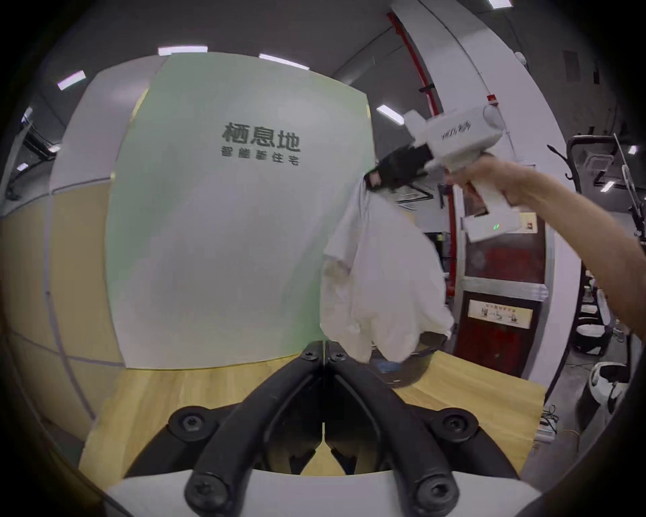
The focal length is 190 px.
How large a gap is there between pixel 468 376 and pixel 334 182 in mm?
895

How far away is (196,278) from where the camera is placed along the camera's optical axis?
0.520 meters

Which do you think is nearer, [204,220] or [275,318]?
[204,220]

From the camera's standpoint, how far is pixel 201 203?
20.56 inches

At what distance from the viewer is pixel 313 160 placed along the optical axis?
0.719 meters

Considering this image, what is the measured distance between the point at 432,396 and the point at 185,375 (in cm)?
76.8

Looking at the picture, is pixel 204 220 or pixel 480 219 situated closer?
pixel 480 219

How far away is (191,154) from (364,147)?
776mm

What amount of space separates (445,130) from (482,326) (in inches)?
51.03

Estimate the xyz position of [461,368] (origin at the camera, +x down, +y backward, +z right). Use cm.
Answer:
(38.1, -48.6, 48.3)

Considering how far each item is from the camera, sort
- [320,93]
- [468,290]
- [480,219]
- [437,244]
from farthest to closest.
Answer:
[437,244], [468,290], [320,93], [480,219]

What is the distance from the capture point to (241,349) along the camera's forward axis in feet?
1.926

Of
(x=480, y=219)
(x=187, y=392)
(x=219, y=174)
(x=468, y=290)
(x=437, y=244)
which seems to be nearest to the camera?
(x=480, y=219)

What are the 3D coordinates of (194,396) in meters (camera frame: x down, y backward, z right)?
(0.392, -0.373, -0.370)

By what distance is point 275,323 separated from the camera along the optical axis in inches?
25.58

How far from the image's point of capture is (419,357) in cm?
42.7

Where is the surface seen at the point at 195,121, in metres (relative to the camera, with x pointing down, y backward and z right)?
(-0.508, -0.477, -0.469)

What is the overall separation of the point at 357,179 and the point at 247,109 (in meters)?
0.570

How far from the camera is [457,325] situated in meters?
1.078

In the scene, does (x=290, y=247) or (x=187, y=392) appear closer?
(x=187, y=392)

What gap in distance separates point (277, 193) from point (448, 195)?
1.468 metres

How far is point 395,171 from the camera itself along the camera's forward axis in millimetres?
252

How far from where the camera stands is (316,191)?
0.728 meters
